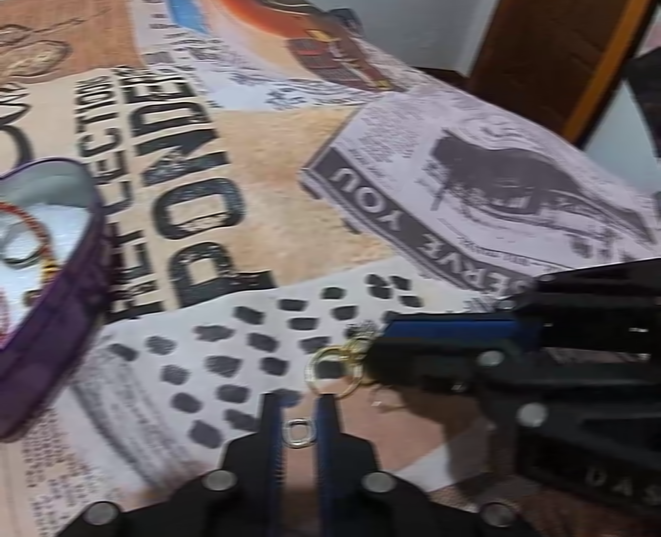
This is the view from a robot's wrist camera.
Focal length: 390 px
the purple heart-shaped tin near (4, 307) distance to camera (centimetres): 9
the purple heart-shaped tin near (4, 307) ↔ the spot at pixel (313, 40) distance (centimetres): 54
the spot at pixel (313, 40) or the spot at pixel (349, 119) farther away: spot at pixel (313, 40)
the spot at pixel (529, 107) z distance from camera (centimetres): 164
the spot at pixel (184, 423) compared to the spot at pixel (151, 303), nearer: spot at pixel (184, 423)
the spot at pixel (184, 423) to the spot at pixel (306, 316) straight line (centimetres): 6
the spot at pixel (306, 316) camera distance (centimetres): 15
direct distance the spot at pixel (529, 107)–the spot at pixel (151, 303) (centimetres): 203
